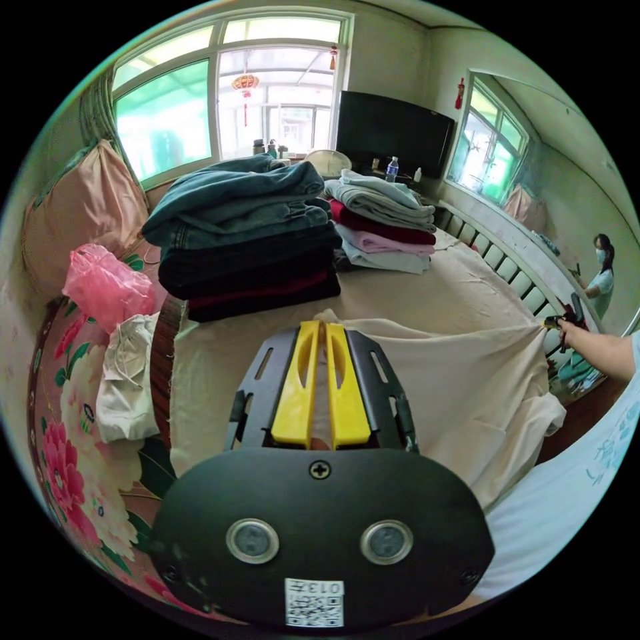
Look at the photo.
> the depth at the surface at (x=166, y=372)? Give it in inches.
11.9 in
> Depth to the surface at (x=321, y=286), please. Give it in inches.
16.5 in
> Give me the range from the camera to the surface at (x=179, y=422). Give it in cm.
25.2 cm
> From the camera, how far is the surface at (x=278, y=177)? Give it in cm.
23.4 cm
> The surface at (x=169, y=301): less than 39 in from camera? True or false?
true
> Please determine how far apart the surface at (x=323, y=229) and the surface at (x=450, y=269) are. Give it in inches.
21.8 in
